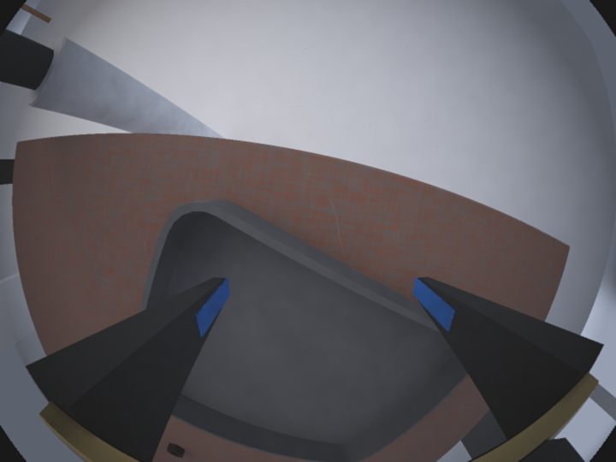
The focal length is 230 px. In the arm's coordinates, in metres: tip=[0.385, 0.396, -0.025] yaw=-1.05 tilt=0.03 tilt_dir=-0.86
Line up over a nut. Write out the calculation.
Nut: pixel (175, 448)
Going straight down, the gripper lands at: (319, 269)
Offset right in the picture ≈ -0.196 m
Offset up in the picture ≈ -0.300 m
Picture right, in the arm's axes = (cos(yaw), sin(yaw)) = (cos(-1.05), sin(-1.05)) = (0.498, -0.867)
Picture up, in the arm's axes = (-sin(yaw), cos(yaw)) = (0.867, 0.498)
Move = offset right · picture right + offset up · picture up = -0.196 · (0.498, -0.867) + (-0.300) · (0.867, 0.498) = (-0.358, 0.021) m
New position = tip + move = (0.385, 0.396) + (-0.358, 0.021) = (0.027, 0.417) m
Length of the move = √((-0.358)² + 0.021²) = 0.359 m
Lined up before the move (within 0.02 m)? 0.359 ≥ 0.02, so no
